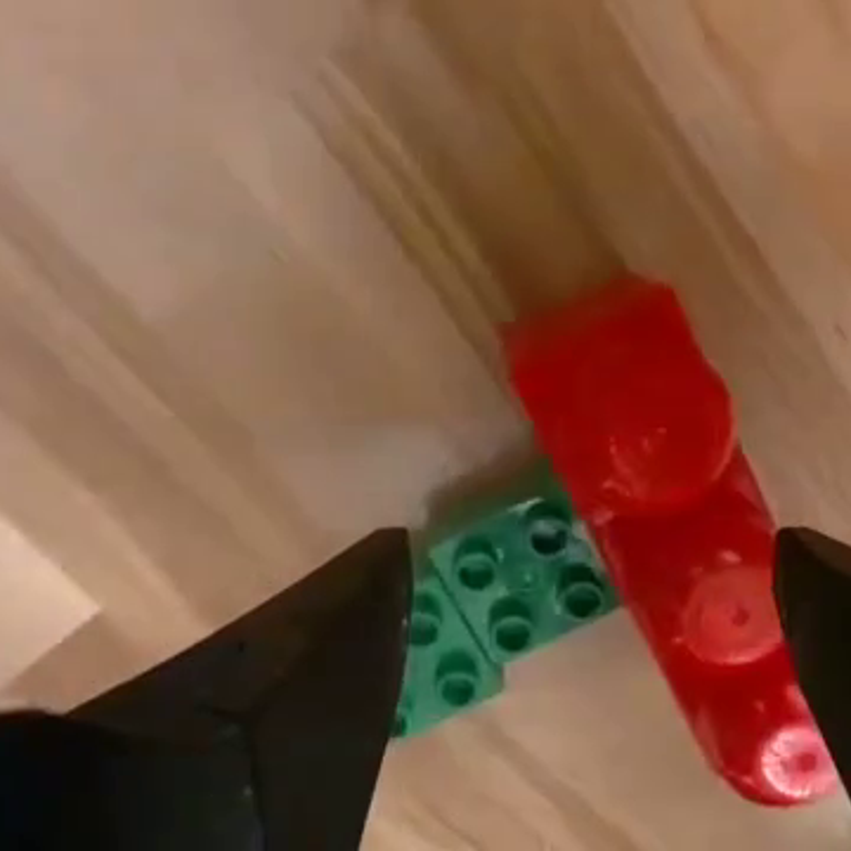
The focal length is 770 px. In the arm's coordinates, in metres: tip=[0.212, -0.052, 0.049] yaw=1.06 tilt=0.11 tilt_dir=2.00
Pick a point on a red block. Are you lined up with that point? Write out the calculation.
Red block: at (670, 533)
Spot straight below the gripper: (585, 503)
Error right in the picture ≈ 0.014 m
Error up in the picture ≈ -0.005 m
Picture right, in the arm's axes = (cos(yaw), sin(yaw)) = (cos(1.06), sin(1.06)) = (0.489, 0.872)
Picture up, in the arm's axes = (-sin(yaw), cos(yaw)) = (-0.872, 0.489)
Move = error right × picture right + error up × picture up = 0.014 × (0.489, 0.872) + (-0.005) × (-0.872, 0.489) = (0.011, 0.010) m
New position = tip + move = (0.212, -0.052) + (0.011, 0.010) = (0.223, -0.042) m
Length of the move = √(0.011² + 0.010²) = 0.015 m
Lined up (within 0.02 m)? 0.015 < 0.02, so yes
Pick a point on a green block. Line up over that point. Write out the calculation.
Green block: at (504, 601)
Spot straight below the gripper: (585, 503)
Error right in the picture ≈ -0.013 m
Error up in the picture ≈ -0.030 m
Picture right, in the arm's axes = (cos(yaw), sin(yaw)) = (cos(1.06), sin(1.06)) = (0.489, 0.872)
Picture up, in the arm's axes = (-sin(yaw), cos(yaw)) = (-0.872, 0.489)
Move = error right × picture right + error up × picture up = -0.013 × (0.489, 0.872) + (-0.030) × (-0.872, 0.489) = (0.020, -0.026) m
New position = tip + move = (0.212, -0.052) + (0.020, -0.026) = (0.232, -0.078) m
Length of the move = √(0.020² + (-0.026)²) = 0.033 m
Lined up already (within 0.02 m)? 0.033 ≥ 0.02, so no
